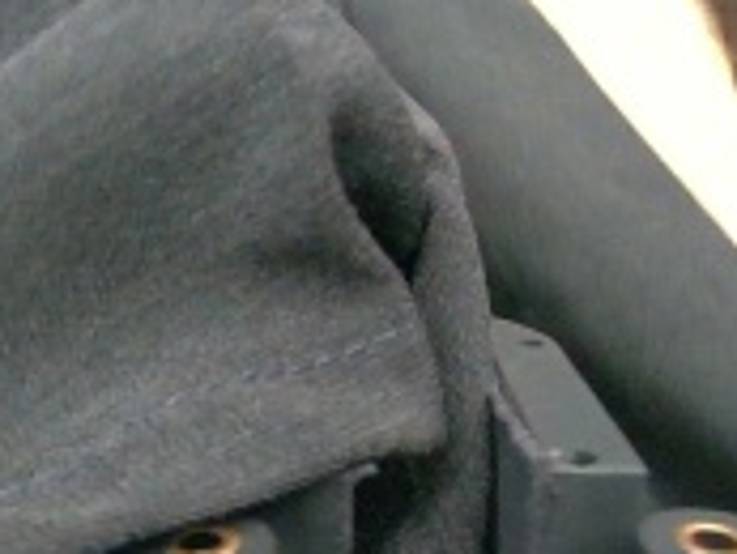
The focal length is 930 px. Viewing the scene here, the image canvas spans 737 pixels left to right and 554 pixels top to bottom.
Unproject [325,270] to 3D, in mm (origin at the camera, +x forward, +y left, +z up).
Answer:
(92, 4, 1)

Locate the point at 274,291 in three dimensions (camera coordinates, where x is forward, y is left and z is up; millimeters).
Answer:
(90, 9, -2)

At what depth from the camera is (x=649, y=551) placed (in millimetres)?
69

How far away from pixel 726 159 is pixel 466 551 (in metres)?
0.182

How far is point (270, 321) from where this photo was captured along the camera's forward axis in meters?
0.088

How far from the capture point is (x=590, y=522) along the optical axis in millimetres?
77

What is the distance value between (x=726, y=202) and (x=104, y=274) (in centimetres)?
18.5

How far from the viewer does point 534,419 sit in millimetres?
85

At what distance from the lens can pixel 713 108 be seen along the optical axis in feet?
0.828

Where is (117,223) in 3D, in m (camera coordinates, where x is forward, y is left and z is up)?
(0.090, 0.025, 0.005)

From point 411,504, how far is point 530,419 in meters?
0.015

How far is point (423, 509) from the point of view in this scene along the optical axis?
0.090 meters

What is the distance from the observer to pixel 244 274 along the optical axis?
90 mm

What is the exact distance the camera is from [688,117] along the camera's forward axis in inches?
9.84

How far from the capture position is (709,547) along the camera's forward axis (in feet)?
0.238
